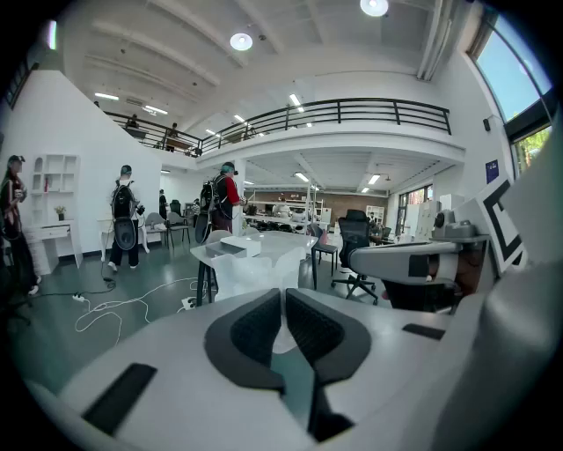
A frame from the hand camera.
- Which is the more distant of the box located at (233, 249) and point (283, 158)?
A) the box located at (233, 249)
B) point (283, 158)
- B)
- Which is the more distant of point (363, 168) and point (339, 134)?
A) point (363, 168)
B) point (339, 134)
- A)
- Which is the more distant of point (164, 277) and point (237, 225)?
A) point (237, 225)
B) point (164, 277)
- A)
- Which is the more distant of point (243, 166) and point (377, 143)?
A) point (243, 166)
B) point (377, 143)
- A)
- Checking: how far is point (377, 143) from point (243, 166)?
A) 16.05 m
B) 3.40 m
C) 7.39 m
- B)
